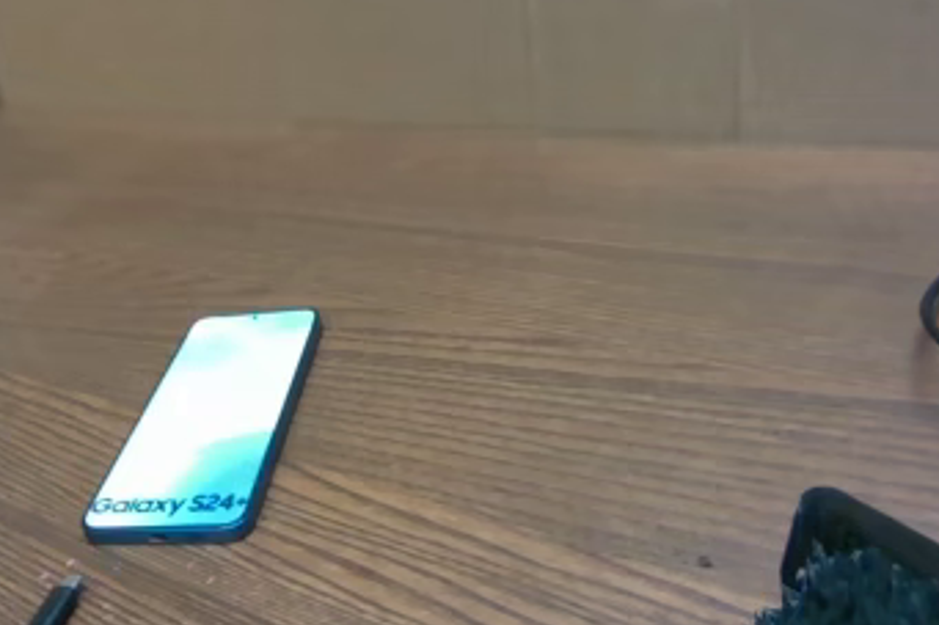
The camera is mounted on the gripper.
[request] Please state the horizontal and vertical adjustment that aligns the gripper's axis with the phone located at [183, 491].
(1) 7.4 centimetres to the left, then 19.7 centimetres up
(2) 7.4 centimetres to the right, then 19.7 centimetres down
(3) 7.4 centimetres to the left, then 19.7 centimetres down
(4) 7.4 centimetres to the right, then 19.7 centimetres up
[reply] (3) 7.4 centimetres to the left, then 19.7 centimetres down
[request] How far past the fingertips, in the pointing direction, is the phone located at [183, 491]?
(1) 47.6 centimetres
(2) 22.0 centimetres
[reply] (2) 22.0 centimetres
